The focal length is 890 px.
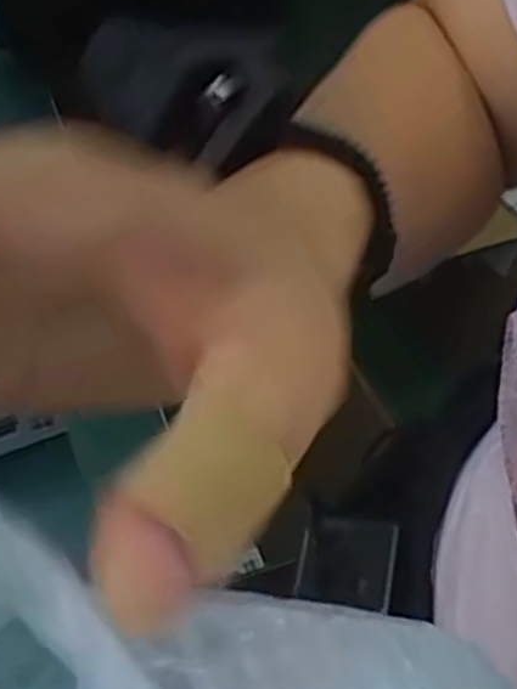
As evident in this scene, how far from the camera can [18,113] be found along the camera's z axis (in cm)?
101.7

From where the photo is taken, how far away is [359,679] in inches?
7.10

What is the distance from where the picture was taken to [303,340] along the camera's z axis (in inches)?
6.16

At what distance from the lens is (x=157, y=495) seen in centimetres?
12.5

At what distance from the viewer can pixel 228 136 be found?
9.57 inches

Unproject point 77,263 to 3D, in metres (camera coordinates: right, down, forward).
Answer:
(-0.029, -0.013, 0.140)

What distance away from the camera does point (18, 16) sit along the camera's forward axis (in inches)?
35.16

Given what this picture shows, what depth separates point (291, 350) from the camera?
15.3 centimetres

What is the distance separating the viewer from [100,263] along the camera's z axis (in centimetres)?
14.4

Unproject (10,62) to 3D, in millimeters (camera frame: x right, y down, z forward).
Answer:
(-260, -292, 954)

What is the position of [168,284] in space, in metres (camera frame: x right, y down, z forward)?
(-0.015, -0.010, 0.152)

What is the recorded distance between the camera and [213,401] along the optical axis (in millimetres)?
142
